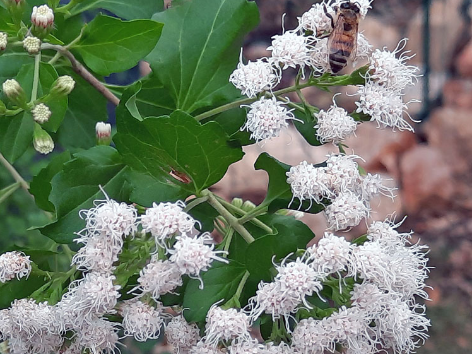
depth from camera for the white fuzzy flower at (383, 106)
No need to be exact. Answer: around 18 cm
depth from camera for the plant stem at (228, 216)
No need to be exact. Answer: around 18 cm
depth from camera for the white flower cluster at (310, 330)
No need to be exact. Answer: around 17 cm
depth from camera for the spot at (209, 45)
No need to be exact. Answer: around 19 cm
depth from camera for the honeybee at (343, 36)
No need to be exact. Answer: around 19 cm
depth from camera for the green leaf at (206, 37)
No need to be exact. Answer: around 19 cm
